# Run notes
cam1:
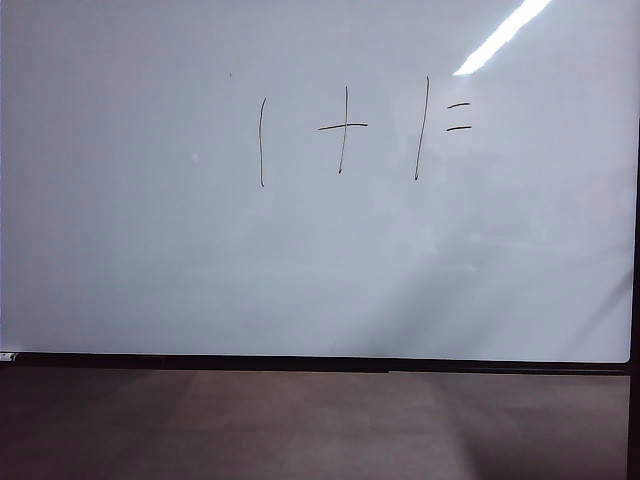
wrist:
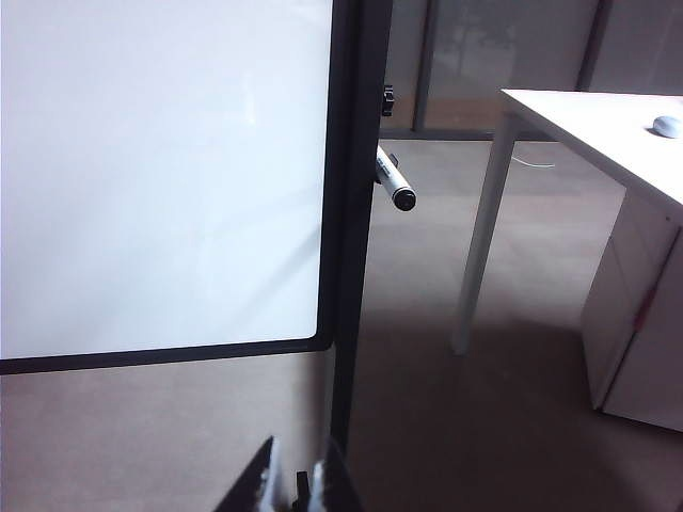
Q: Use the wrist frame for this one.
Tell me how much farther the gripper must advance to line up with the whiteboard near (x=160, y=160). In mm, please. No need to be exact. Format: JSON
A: {"result_mm": 268}
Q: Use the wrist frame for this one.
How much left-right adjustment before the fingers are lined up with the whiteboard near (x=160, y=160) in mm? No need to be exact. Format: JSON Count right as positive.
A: {"right_mm": -131}
